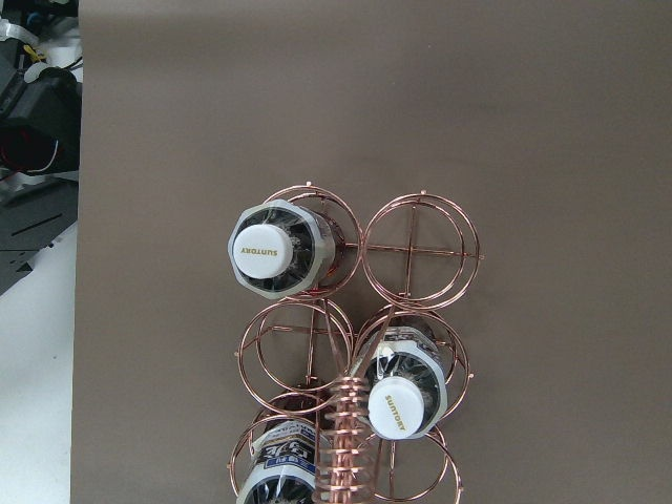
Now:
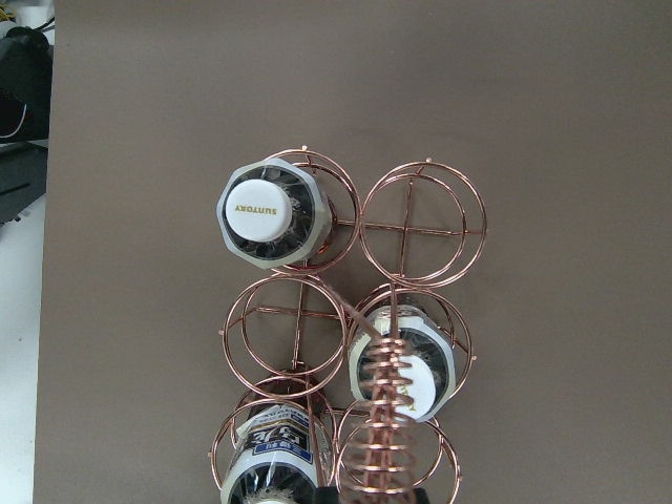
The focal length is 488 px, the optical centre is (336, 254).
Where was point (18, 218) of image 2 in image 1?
[51, 244]
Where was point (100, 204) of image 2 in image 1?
[126, 233]
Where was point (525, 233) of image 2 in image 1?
[524, 251]
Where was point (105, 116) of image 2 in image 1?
[129, 151]
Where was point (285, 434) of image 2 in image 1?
[294, 449]
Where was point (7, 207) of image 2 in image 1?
[42, 236]
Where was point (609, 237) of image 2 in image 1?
[606, 254]
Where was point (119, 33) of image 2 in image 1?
[140, 75]
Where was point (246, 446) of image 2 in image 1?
[259, 460]
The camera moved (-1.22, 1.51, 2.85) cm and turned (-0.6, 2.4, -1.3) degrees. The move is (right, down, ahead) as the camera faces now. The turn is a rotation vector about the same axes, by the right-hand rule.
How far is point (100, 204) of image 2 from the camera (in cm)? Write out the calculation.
In image 1: (126, 233)
Lens distortion: small
Without the rotation = (126, 233) rotated by (0.6, -2.4, 1.3) degrees = (102, 222)
Disparity in y = 222 - 204 = 18 px
Pixels from centre = 222 - 254 = -32 px
Depth = (focal length * move down - pixels from centre * move ahead) / disparity = (488 * 1.51 - (-32) * 2.85) / 18 = (736.88 - (-91.2)) / 18 = 828.08 / 18 = 46.0 cm
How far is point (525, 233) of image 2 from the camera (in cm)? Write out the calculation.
In image 1: (524, 251)
Lens distortion: small
Without the rotation = (524, 251) rotated by (0.6, -2.4, 1.3) degrees = (501, 250)
Disparity in x = 501 - 525 = -24 px
Pixels from centre = 501 - 336 = 165 px
Depth = (focal length * move right - pixels from centre * move ahead) / disparity = (488 * (-1.22) - 165 * 2.85) / (-24) = (-595.36 - 470.25) / (-24) = -1065.61 / (-24) = 44.4 cm
